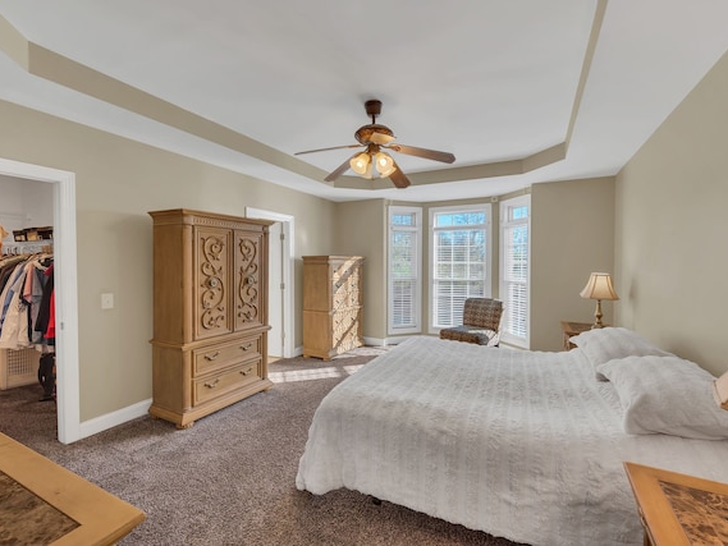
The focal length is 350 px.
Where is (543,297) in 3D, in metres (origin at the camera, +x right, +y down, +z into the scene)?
(2.29, 0.31, 4.53)

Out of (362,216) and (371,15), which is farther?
(362,216)

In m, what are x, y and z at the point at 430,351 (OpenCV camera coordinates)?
(0.56, 0.65, 2.96)

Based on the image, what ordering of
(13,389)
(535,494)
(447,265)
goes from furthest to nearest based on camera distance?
(447,265) > (13,389) > (535,494)

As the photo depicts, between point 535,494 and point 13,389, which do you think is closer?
point 535,494

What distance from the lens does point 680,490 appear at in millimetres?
1054

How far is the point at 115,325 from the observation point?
3.02m

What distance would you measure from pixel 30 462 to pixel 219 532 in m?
1.18

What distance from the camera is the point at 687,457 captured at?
1381 mm

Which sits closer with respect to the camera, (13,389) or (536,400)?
(536,400)

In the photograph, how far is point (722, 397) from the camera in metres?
0.85

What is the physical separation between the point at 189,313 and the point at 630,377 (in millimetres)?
3070

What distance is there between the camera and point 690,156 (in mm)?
2138

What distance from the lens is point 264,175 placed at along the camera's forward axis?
4.32 m

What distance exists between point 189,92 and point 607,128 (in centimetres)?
318

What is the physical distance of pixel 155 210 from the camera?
3.27 m

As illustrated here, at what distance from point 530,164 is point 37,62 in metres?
4.34

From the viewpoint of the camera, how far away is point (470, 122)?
3174 mm

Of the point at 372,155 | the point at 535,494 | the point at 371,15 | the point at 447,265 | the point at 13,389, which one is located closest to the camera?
the point at 535,494

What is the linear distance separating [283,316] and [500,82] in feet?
12.8

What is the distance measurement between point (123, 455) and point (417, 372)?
7.26 ft

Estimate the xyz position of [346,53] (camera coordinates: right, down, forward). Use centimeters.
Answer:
(-11, -133, 214)

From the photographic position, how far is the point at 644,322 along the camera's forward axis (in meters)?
2.97
